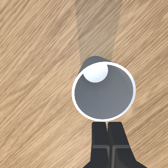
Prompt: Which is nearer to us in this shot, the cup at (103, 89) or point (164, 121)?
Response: The cup at (103, 89)

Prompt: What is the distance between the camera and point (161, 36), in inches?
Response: 10.3 inches

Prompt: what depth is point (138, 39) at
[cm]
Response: 26.1 centimetres

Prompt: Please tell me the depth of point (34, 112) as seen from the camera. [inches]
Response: 11.9 inches

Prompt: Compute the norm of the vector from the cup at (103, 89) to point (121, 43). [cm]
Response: 8.6 centimetres

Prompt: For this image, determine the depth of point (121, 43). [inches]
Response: 10.4 inches

